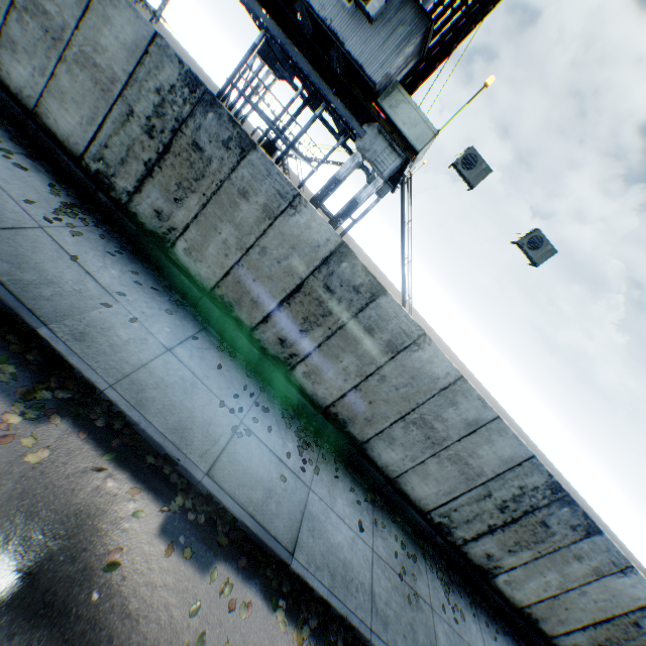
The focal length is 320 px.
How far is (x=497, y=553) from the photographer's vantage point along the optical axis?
7.88 m

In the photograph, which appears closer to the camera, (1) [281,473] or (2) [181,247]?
(1) [281,473]

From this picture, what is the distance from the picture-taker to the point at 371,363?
22.7ft

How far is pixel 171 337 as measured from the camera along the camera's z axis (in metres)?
6.11

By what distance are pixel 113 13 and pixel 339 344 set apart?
24.0 feet

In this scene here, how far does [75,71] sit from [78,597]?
8353mm

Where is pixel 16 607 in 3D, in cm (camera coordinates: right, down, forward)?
(-269, 250, 284)

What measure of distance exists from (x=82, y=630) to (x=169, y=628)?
0.87 meters

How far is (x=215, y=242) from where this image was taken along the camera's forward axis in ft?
22.0

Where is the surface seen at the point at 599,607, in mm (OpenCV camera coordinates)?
(6717, 6914, 7859)

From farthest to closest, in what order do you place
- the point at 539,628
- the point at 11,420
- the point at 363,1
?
the point at 539,628, the point at 363,1, the point at 11,420

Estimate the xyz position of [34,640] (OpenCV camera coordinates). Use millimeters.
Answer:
(-2494, 2747, 2795)

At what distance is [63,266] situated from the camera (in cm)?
531

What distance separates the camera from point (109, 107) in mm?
6227

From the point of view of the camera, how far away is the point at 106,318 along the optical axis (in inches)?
208

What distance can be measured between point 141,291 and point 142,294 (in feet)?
0.27

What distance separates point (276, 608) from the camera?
4.51 m

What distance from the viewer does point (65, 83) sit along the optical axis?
6227 mm

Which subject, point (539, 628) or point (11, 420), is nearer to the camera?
point (11, 420)

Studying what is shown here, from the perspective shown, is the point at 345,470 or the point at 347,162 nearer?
the point at 345,470

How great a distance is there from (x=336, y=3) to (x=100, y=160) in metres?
6.89

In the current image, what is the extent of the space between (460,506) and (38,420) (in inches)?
326

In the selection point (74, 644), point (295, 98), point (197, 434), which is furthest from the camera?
point (295, 98)
